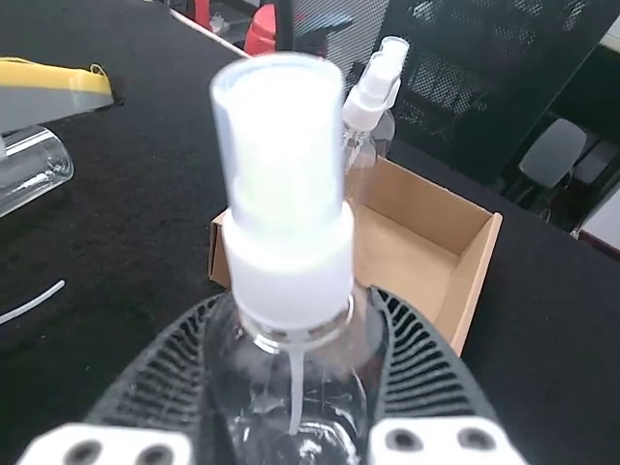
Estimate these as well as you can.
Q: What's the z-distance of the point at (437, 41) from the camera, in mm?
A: The range from the camera to the point at (437, 41) is 593 mm.
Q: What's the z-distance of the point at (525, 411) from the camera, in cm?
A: The point at (525, 411) sits 27.1 cm from the camera.
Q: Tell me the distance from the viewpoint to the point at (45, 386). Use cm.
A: The camera sees the point at (45, 386) at a depth of 22.3 cm.
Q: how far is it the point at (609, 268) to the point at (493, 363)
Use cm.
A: The point at (609, 268) and the point at (493, 363) are 18.7 cm apart.
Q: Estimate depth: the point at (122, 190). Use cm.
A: From the lens, the point at (122, 190) is about 32.6 cm away.
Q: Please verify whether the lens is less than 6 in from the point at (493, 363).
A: No
